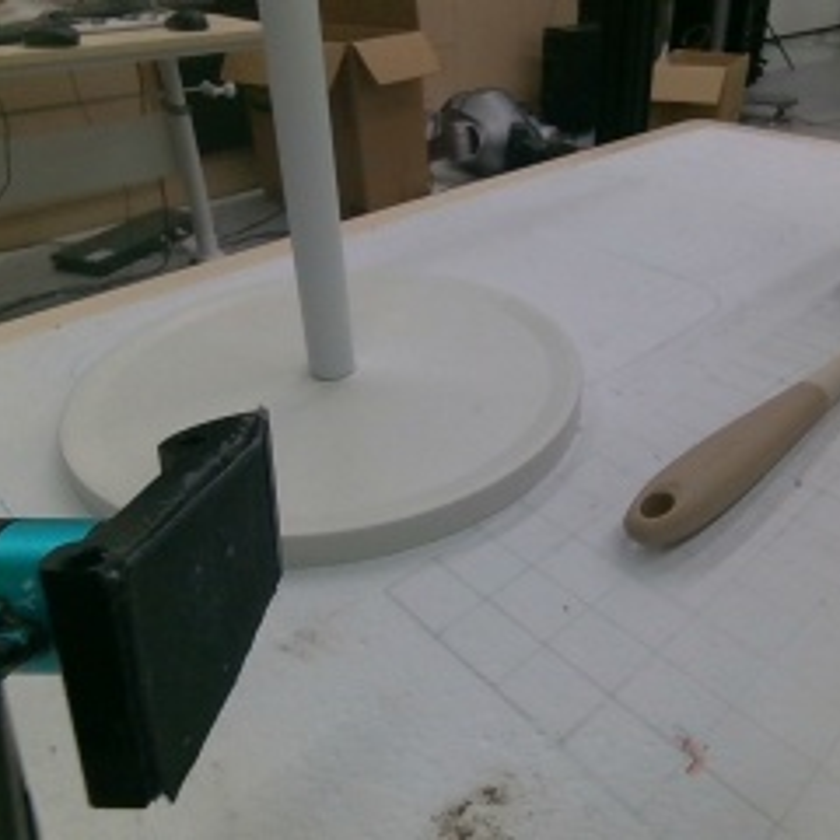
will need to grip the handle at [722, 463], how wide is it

22 millimetres

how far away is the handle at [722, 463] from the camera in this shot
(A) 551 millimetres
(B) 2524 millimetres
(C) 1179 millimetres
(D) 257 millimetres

(D) 257 millimetres

